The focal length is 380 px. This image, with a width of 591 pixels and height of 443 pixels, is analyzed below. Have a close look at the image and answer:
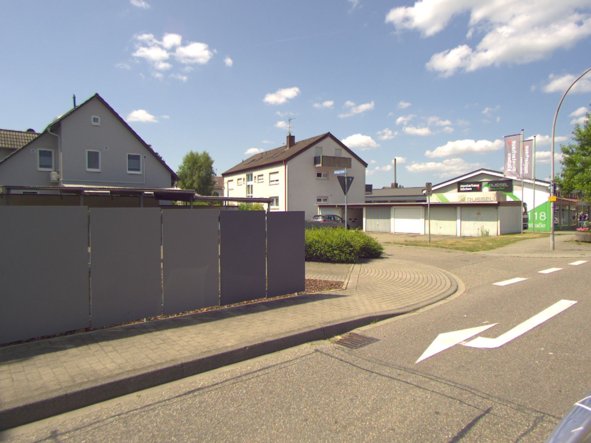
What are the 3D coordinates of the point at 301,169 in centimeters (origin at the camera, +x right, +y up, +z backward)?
(65, 553, -4227)

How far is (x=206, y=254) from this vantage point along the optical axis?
18.1ft

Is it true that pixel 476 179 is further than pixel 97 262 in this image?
Yes

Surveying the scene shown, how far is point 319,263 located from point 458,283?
13.7 feet

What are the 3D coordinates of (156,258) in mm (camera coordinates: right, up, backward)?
(-1852, -475, -5015)

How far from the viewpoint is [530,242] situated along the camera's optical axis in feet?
64.8

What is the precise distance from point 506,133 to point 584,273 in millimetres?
20721

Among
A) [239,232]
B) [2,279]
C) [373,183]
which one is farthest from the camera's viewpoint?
[373,183]

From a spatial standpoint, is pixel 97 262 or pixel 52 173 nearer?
pixel 97 262

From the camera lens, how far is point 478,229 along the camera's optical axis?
27.7m

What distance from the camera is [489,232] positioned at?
25.3m

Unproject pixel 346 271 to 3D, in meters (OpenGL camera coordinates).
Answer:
(1.30, -1.25, -9.90)

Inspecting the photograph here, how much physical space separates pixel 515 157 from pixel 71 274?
29854 millimetres

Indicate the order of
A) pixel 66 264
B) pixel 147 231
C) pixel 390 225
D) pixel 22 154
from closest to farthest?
pixel 66 264
pixel 147 231
pixel 22 154
pixel 390 225

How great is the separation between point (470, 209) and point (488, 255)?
14317 mm

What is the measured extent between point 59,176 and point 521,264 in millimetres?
25458

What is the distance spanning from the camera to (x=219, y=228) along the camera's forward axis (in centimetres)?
565

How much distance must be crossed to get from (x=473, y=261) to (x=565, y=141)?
18.1m

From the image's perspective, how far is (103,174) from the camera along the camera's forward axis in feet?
83.8

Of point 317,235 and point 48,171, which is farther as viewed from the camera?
point 48,171

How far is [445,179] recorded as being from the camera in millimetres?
43599

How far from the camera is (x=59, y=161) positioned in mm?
23851

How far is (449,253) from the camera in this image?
15.8 m
